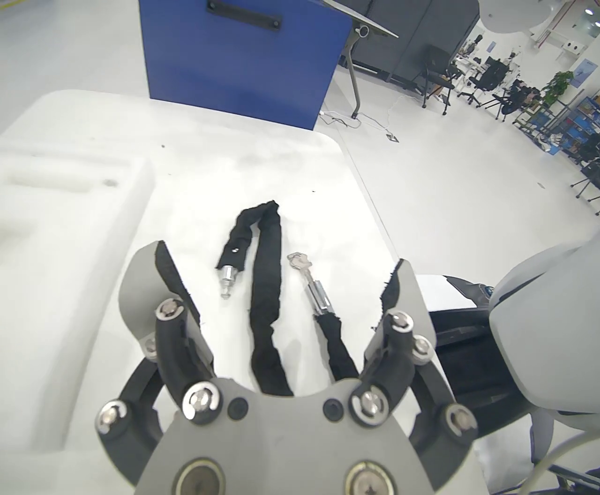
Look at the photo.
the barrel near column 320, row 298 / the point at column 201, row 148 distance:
12.8 inches
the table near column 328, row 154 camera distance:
19.3 inches
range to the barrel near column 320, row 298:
10.2 inches
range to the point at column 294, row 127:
20.7 inches
